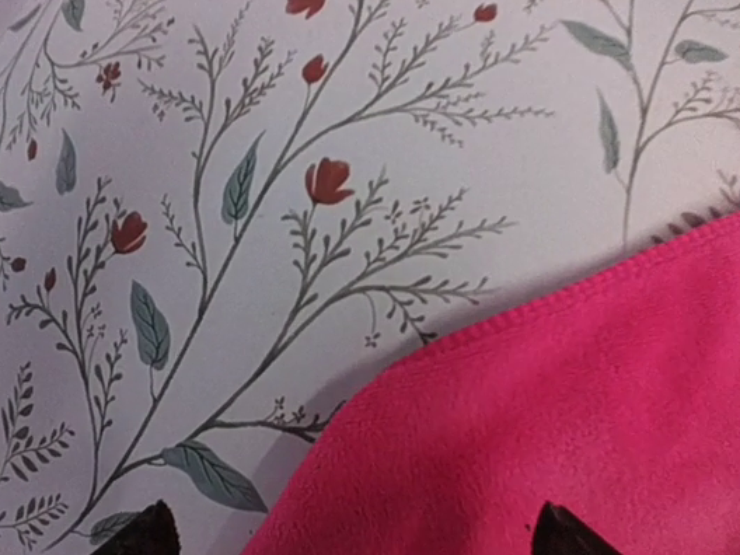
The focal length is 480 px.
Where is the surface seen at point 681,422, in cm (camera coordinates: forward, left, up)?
(10.8, -8.6, -3.9)

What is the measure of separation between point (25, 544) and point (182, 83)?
7.97 inches

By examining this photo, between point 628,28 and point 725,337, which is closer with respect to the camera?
point 725,337

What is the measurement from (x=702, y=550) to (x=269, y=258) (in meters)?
0.158

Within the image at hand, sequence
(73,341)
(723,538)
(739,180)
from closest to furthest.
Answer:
1. (723,538)
2. (739,180)
3. (73,341)

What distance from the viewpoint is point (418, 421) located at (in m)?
0.121

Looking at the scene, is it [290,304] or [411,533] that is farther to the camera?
[290,304]

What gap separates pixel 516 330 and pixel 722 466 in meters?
0.075

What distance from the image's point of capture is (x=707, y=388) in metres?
0.108

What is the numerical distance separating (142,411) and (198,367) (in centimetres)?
2.7

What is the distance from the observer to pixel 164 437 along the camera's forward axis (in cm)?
14.0

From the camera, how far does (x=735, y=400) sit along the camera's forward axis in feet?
0.347

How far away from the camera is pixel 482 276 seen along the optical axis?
0.431 feet

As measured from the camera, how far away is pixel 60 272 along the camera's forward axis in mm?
157

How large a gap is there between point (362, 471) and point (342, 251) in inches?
2.46

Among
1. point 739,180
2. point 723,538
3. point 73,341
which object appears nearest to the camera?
point 723,538

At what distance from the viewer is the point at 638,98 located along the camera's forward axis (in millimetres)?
131

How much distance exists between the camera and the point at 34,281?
0.159 meters

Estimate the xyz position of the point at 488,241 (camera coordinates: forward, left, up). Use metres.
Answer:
(0.133, -0.034, 0.010)

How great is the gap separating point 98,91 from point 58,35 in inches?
2.35

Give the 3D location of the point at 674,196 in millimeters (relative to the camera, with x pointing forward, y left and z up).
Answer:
(125, -93, 25)

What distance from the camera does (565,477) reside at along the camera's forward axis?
112 millimetres

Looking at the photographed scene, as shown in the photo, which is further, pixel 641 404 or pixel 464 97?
pixel 464 97
